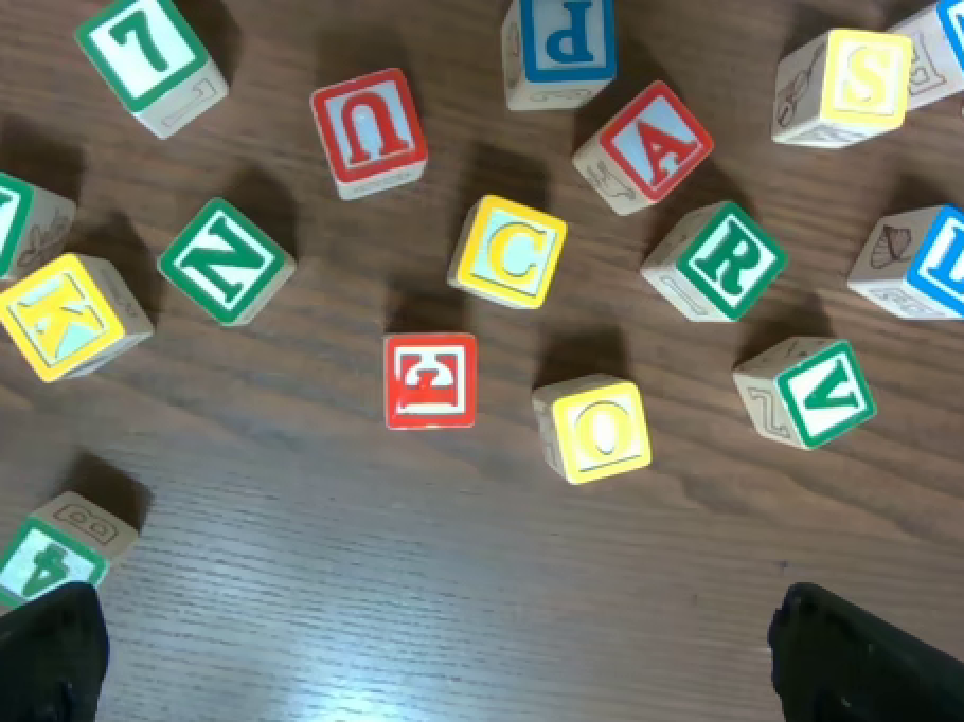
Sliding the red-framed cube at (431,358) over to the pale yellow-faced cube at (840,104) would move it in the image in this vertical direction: up.
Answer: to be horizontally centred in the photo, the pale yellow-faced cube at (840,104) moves left.
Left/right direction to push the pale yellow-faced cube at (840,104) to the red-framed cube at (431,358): left.
